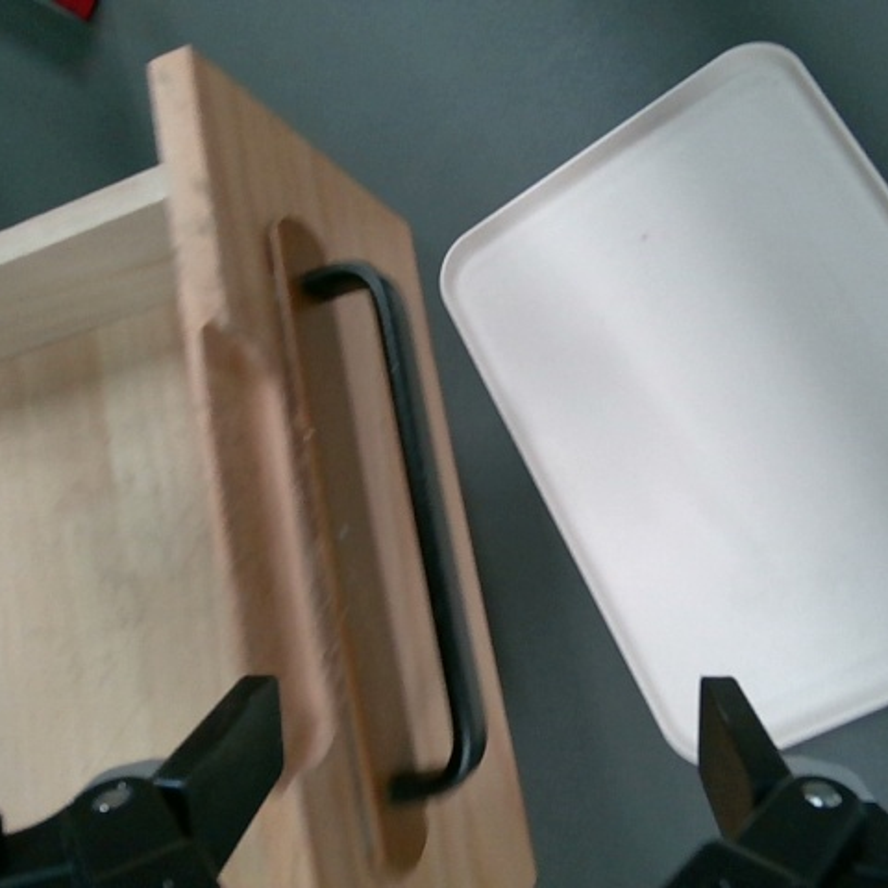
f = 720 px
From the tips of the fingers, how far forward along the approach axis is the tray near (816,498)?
27.0 cm
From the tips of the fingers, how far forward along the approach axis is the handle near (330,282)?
8.8 cm
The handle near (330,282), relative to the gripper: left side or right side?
Left
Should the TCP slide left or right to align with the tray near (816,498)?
Right
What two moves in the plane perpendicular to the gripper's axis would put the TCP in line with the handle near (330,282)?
Left: 5.4 cm / up: 9.5 cm
